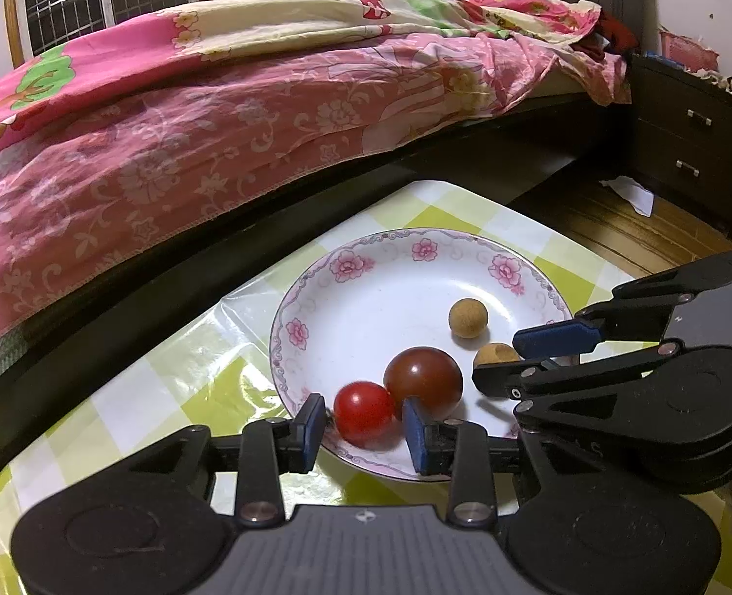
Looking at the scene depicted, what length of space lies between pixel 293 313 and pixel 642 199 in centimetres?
123.3

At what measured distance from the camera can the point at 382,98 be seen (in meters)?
0.30

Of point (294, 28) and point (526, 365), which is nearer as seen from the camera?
point (526, 365)

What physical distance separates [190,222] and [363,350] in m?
0.16

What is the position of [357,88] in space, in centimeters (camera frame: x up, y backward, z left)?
(18.5, -28.2, 0.7)

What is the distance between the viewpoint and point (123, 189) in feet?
0.64

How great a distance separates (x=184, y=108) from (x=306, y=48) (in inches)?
5.36

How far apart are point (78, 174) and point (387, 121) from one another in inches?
10.51

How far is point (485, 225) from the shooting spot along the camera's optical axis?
31.4 centimetres

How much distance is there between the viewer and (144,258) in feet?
0.74

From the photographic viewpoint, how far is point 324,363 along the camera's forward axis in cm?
21.6

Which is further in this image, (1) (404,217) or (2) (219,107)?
(1) (404,217)

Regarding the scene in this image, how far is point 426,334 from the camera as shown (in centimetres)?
23.2

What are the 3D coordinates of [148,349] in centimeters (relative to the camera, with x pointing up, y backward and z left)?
(-3.8, -24.0, 16.6)

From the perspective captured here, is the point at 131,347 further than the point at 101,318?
Yes

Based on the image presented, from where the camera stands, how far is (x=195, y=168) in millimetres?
227

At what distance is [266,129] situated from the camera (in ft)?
0.82

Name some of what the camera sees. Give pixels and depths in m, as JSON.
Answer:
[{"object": "red cherry tomato", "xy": [363, 410], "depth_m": 0.149}]
